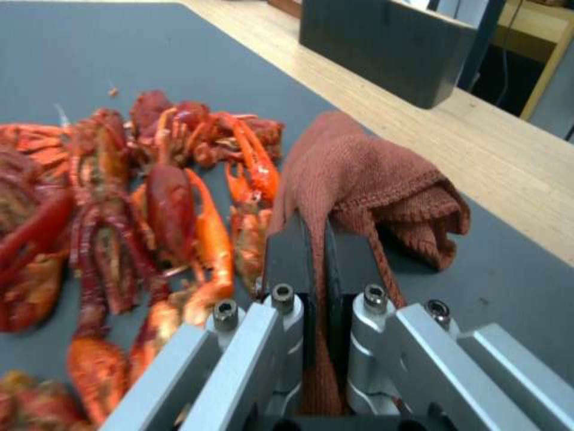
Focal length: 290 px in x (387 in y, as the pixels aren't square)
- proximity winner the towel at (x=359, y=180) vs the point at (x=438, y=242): the towel at (x=359, y=180)
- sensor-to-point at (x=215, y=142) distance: 215 millimeters
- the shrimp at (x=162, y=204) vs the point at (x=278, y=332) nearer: the point at (x=278, y=332)
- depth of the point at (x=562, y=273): 211 millimeters
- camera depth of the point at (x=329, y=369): 97 millimeters
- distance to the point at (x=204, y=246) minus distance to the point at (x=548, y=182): -164 millimeters
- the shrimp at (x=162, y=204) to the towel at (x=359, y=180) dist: 95 millimeters
